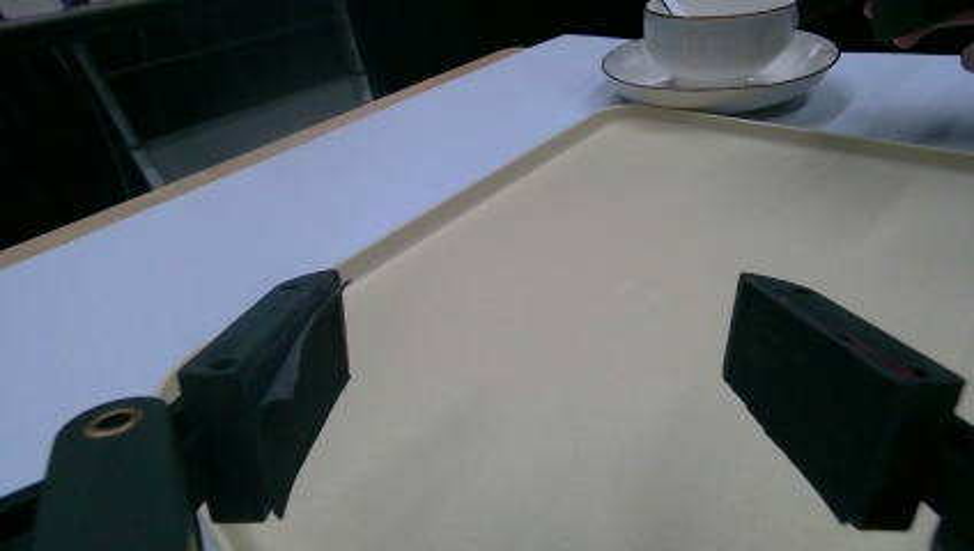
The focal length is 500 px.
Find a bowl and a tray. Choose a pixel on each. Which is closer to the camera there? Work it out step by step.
Bowl: pixel (715, 40), depth ≈ 35.5 cm
Tray: pixel (538, 428), depth ≈ 18.7 cm
Comparison: 18.7 < 35.5
Closer: tray
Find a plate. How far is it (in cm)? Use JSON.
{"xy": [658, 90], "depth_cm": 37.1}
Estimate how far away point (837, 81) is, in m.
0.42
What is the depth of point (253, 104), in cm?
157.8
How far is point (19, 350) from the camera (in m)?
0.27
